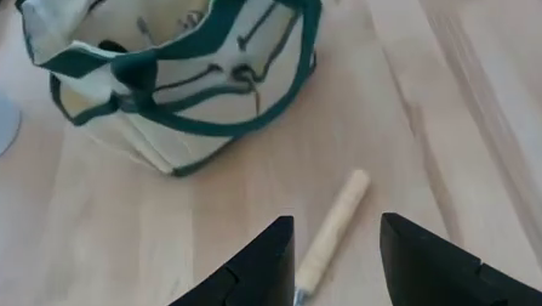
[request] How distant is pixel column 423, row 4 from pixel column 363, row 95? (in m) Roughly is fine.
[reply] 0.11 metres
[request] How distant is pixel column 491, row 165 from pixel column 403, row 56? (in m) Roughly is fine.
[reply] 0.12 metres
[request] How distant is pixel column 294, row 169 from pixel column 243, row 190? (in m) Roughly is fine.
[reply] 0.04 metres
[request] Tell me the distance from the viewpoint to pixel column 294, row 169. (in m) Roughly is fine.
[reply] 0.31 metres
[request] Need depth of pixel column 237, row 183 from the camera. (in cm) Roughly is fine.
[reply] 32 centimetres
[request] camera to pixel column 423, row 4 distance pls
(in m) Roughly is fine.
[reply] 0.36 metres
